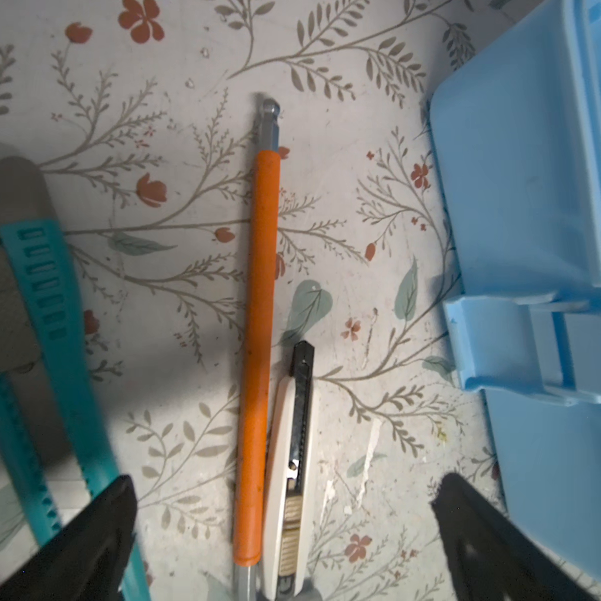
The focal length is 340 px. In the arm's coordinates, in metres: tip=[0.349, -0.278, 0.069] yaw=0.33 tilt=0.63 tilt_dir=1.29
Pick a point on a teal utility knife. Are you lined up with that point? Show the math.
Teal utility knife: pixel (7, 289)
Where the gripper would land if it went straight down: (238, 439)
Offset right in the image ≈ -0.074 m
Offset up in the image ≈ 0.055 m
Image right, in the arm's axes = (cos(yaw), sin(yaw)) = (cos(0.33), sin(0.33)) = (0.946, 0.324)
Image up, in the arm's axes = (-sin(yaw), cos(yaw)) = (-0.324, 0.946)
Move = offset right · image right + offset up · image up = -0.074 · (0.946, 0.324) + 0.055 · (-0.324, 0.946) = (-0.088, 0.028) m
New position = tip + move = (0.349, -0.278) + (-0.088, 0.028) = (0.261, -0.250) m
Distance to move = √((-0.088)² + 0.028²) = 0.092 m
Lined up (within 0.02 m)? 0.092 ≥ 0.02, so no
